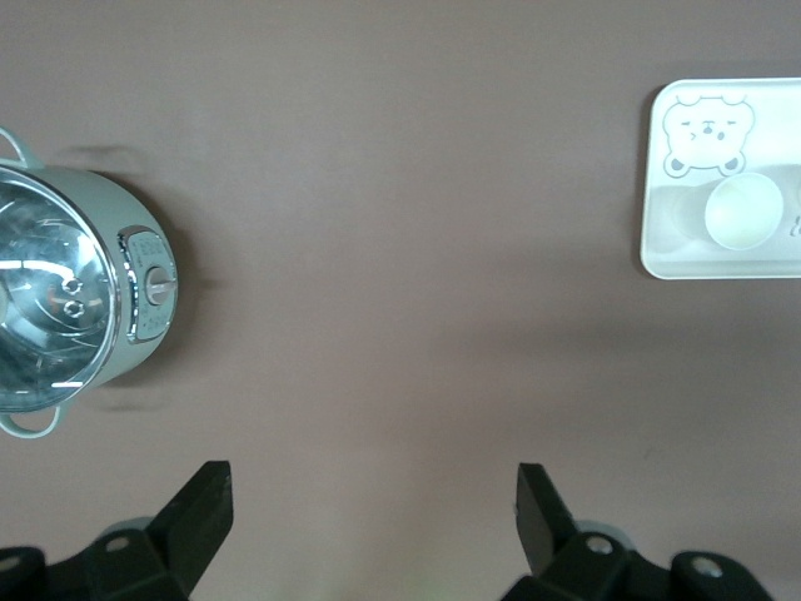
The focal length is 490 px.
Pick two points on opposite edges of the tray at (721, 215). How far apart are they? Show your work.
Actual span ≈ 22.1 cm
Edge pixels: (720, 80), (720, 277)
Span in pixels = 277 − 80 = 197 px
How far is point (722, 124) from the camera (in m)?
0.545
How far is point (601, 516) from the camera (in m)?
0.639
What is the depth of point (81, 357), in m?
0.498
